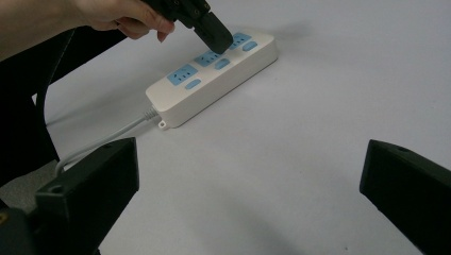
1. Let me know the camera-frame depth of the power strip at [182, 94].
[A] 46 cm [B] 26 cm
[B]
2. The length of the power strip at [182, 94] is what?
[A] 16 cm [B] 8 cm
[A]
